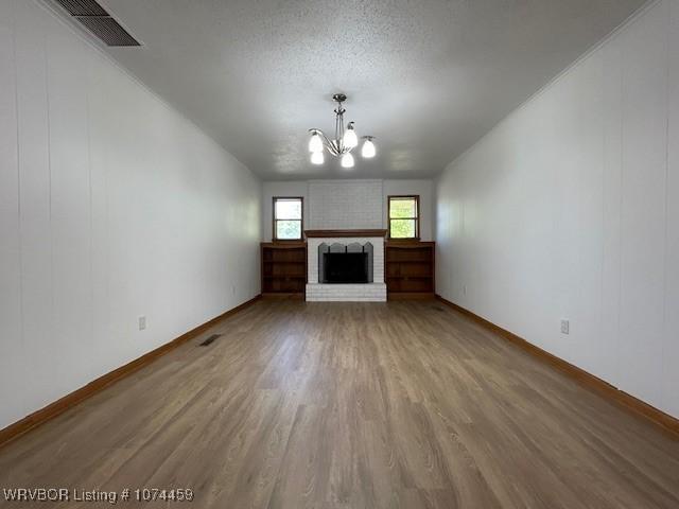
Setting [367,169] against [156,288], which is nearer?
[156,288]

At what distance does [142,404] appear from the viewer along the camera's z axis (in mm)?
2180

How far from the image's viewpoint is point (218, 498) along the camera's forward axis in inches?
52.1

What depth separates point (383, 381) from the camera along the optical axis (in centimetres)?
255

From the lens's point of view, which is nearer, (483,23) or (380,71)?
(483,23)

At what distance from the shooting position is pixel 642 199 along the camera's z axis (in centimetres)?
205

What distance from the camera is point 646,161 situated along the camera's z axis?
202 cm

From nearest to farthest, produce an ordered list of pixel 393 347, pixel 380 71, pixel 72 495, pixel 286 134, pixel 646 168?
pixel 72 495
pixel 646 168
pixel 380 71
pixel 393 347
pixel 286 134

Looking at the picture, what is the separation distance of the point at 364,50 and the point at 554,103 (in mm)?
1818

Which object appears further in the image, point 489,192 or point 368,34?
point 489,192

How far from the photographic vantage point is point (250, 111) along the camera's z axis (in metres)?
3.62

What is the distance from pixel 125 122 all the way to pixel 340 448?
3.02 metres

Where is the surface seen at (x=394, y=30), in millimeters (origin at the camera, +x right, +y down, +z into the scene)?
(376, -1545, 2244)

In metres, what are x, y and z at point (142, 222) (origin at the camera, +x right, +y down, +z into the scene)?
(-1.83, -0.30, 3.02)

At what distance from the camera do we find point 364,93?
3.17 m

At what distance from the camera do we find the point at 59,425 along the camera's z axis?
1.91 metres

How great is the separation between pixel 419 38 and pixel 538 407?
2649mm

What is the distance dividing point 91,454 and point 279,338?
2.33m

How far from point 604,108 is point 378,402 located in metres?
2.65

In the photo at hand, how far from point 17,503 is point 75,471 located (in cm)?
20

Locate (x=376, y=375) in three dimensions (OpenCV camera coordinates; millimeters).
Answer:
(299, 993, 2664)

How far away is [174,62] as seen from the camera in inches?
104

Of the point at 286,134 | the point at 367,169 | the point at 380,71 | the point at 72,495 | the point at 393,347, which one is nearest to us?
the point at 72,495
